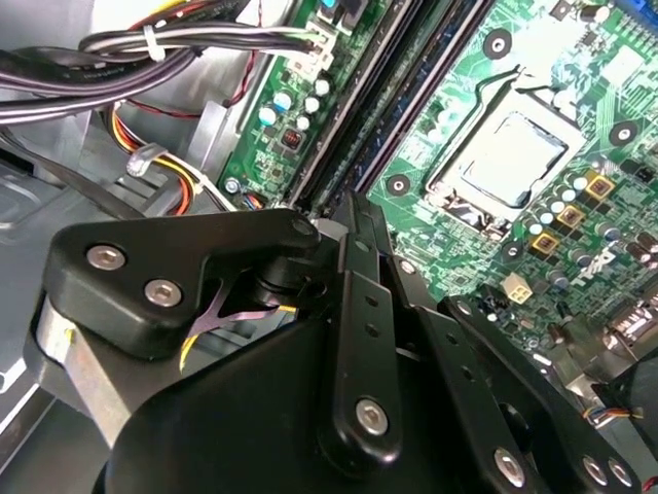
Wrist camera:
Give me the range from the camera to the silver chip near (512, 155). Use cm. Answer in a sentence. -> It's 19.2cm away.
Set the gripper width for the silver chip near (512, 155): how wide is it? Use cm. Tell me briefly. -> About 3.7cm, judging by the image.
